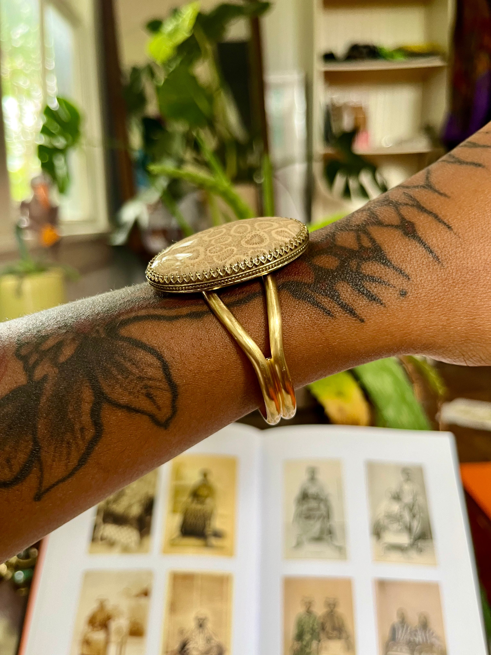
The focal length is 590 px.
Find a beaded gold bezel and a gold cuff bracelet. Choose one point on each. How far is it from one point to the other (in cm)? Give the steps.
Beaded gold bezel: at (232, 271), depth ≈ 17.4 cm
Gold cuff bracelet: at (238, 266), depth ≈ 17.5 cm
Gap across the image ≈ 0.2 cm
Depth gap = 17.5 - 17.4 = 0.1 cm
Distance = √(gap across the image² + depth gap²) = √(0.2² + 0.1²) = 0.2 cm
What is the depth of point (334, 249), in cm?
19.3
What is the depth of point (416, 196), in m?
0.20
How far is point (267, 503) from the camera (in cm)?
24.2
